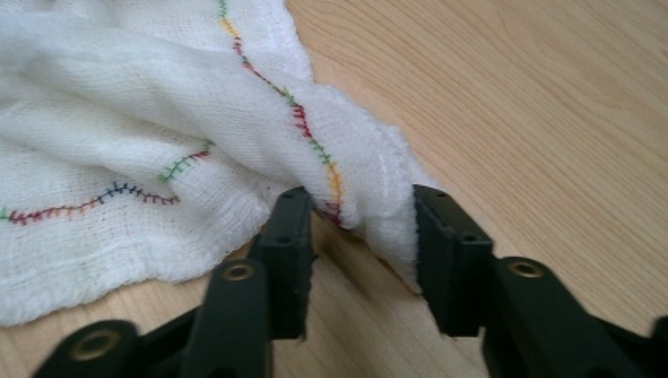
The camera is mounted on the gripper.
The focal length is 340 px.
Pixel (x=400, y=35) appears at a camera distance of 16.1 centimeters.
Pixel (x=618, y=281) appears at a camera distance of 12.2 centimeters.
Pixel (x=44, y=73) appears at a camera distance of 9.5 centimeters.
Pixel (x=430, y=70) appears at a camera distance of 15.4 centimeters.
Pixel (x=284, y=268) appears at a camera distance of 6.8 centimeters.
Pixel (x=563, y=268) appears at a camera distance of 12.1 centimeters.
